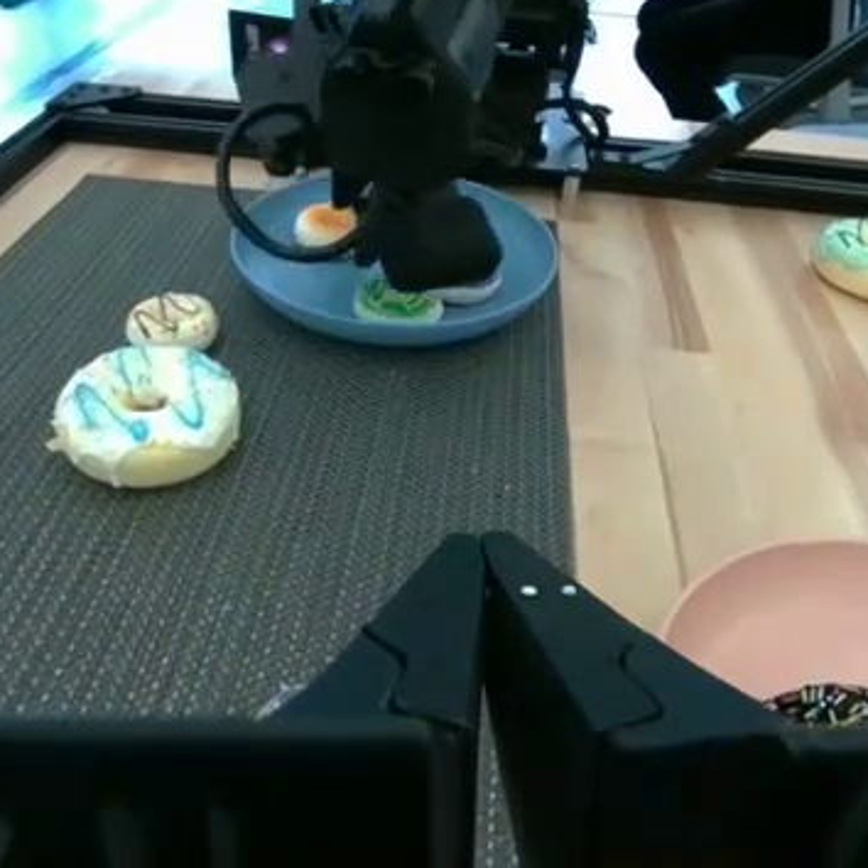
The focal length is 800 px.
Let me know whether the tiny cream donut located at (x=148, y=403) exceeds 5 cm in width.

yes

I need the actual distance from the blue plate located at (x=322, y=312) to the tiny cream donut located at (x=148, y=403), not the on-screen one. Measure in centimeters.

10.9 cm

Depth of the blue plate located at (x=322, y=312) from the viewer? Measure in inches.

16.9 in

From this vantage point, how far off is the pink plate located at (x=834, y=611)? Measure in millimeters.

314 mm

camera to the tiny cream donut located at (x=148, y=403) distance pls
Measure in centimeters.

36.9 cm

